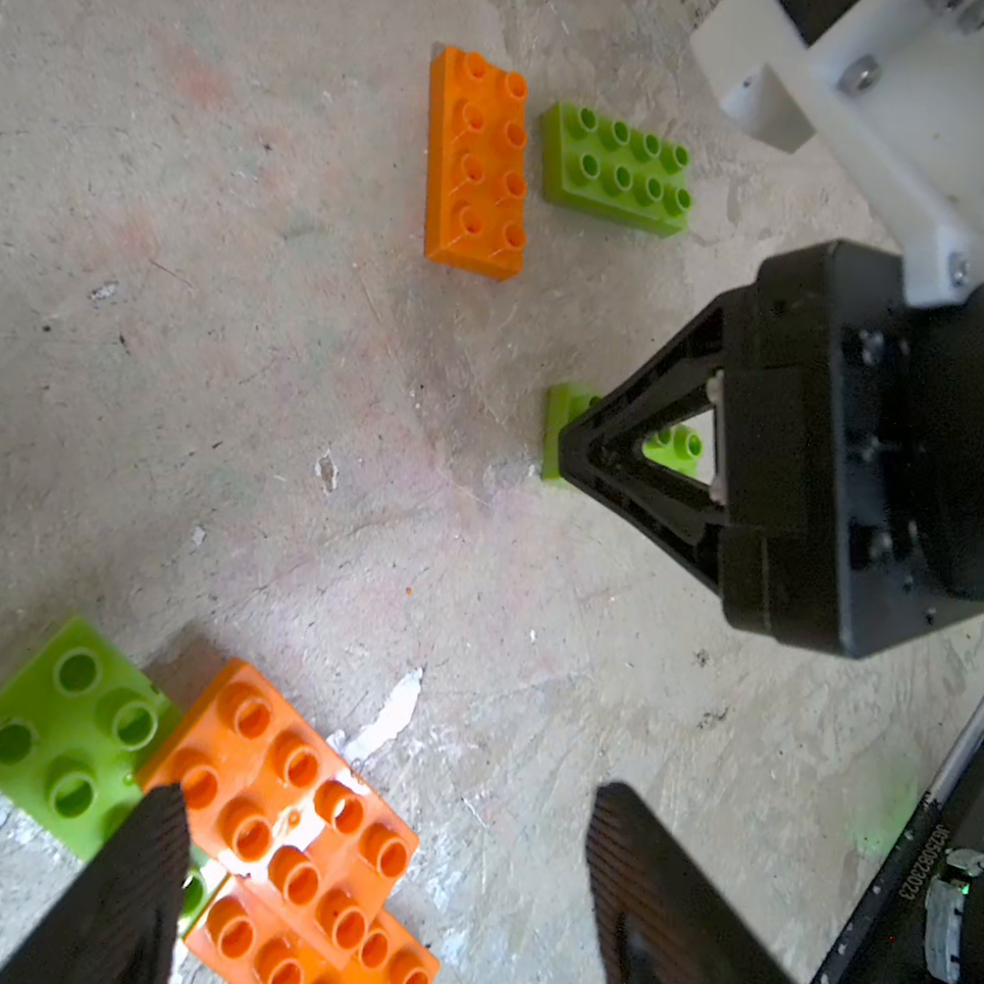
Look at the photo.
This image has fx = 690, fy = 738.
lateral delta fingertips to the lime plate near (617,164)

Best guess: 3.1 inches right.

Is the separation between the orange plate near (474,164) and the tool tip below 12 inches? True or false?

true

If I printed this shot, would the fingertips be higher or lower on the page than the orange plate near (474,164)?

The fingertips are lower in the shot.

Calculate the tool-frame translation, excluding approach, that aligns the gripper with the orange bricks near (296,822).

Move the gripper 0.9 inches left and 2.2 inches down.

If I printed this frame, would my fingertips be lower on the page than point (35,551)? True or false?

True.

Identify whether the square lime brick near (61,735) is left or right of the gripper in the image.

Left, I think.

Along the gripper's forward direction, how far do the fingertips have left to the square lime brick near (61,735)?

1.5 inches in the pointing direction.

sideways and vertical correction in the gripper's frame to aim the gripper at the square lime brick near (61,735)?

It's 2.7 inches left and 1.1 inches down.

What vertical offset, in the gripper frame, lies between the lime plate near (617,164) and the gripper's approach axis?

2.3 inches up in the wrist view.

